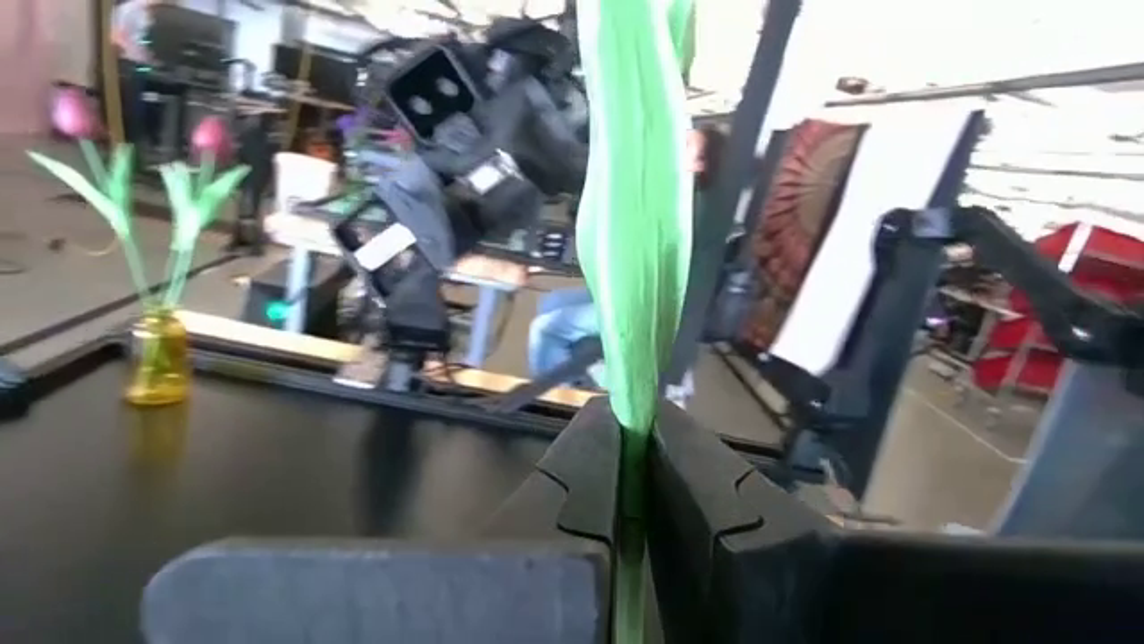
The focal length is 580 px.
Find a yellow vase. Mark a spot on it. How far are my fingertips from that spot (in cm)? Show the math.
Where the fingertips would meet: at (629, 428), depth ≈ 11.0 cm
Yellow vase: at (161, 351), depth ≈ 64.7 cm
Ahead = object depth − fingertip depth = 64.7 − 11.0 = 53.7 cm
Right of the fingertips ≈ -47.8 cm
Down from the fingertips ≈ 0.8 cm
Distance = √(ahead² + right² + down²) = √(53.7² + (-47.8)² + 0.8²) = 71.9 cm
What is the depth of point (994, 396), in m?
4.376
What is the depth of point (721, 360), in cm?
437.6
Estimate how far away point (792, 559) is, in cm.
4.6
